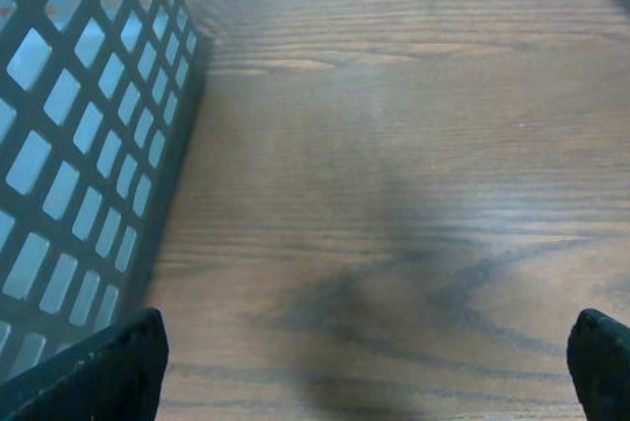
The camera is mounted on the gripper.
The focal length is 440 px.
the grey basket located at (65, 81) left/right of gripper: Left.
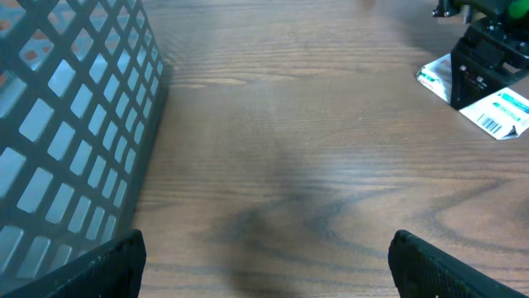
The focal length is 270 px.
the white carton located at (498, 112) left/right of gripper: Right.
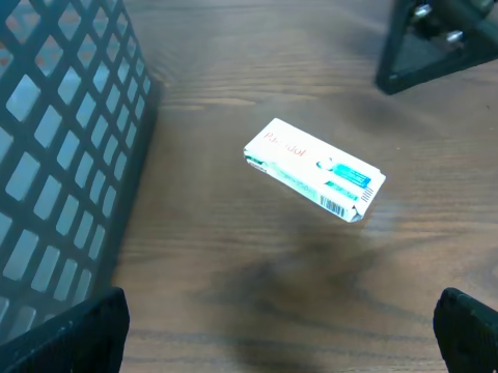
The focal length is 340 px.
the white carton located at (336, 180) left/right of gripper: Right.
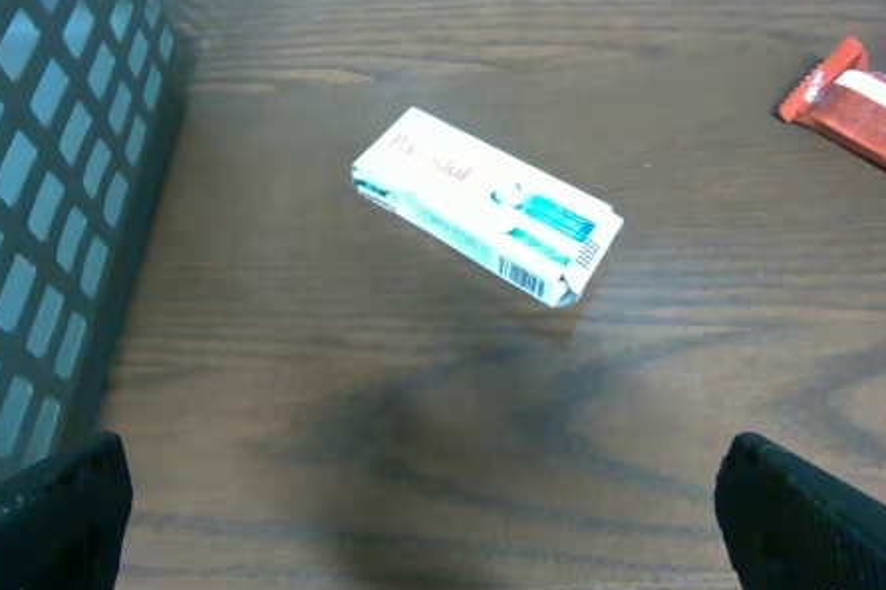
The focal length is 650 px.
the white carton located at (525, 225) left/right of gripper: Right.
